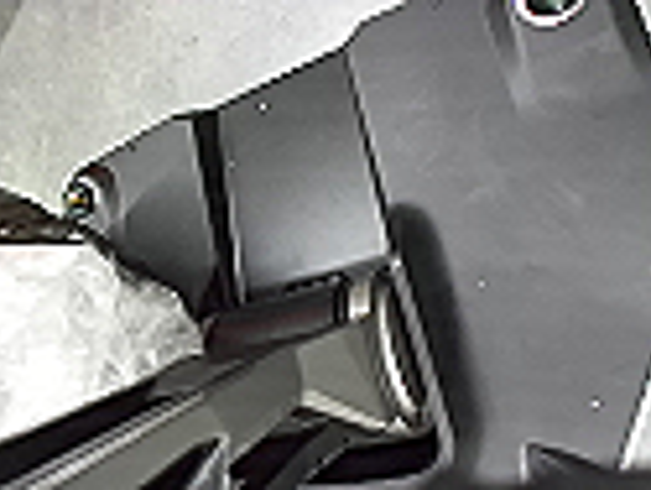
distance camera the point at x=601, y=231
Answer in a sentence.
Measured from the camera, the point at x=601, y=231 is 35.5 cm away.
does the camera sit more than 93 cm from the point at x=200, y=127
No
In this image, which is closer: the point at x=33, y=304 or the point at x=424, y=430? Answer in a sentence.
Between the point at x=424, y=430 and the point at x=33, y=304, the nearer to the camera turns out to be the point at x=33, y=304.
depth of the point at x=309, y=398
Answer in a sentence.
The camera is separated from the point at x=309, y=398 by 27.0 cm.
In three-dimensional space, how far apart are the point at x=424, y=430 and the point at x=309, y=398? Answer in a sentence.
Measured in 3D, the distance from the point at x=424, y=430 to the point at x=309, y=398 is 18.2 cm.
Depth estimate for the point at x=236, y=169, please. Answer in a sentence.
Along the camera's viewing axis, the point at x=236, y=169 is 55.2 cm out.
